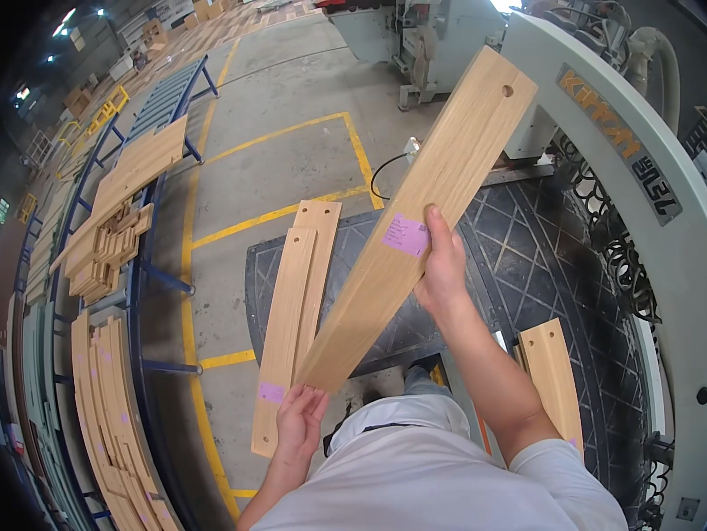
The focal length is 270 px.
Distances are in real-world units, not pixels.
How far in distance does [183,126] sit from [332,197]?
1.16m

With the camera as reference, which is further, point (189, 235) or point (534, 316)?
point (189, 235)

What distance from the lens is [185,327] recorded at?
1490 mm

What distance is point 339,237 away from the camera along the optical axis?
2.275ft

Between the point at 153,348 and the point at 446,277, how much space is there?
215.1cm

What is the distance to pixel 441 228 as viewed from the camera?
0.27 metres

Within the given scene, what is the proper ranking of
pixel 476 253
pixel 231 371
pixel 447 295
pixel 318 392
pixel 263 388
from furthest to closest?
pixel 231 371, pixel 476 253, pixel 263 388, pixel 318 392, pixel 447 295

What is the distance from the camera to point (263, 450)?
493mm

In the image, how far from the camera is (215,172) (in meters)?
1.91

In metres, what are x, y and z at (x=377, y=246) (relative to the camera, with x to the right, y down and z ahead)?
(0.027, -0.022, 0.308)

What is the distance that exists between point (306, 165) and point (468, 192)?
1722mm

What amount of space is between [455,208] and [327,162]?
1.72 metres

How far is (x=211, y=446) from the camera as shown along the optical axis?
1.21 meters

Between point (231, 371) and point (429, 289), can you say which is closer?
point (429, 289)

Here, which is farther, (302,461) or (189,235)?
(189,235)

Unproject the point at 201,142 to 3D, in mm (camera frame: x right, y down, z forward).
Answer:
(-1498, -1184, 2136)

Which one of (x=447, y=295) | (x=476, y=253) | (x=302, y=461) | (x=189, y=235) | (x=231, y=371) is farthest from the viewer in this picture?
(x=189, y=235)

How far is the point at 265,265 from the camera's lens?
0.70 metres

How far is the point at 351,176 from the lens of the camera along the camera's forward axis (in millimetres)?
1777

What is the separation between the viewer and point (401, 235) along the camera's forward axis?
0.984ft

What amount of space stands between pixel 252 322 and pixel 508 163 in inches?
35.85

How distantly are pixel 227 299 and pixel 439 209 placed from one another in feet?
4.99

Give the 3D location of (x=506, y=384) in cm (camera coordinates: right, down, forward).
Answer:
(18.6, 14.7, 27.4)
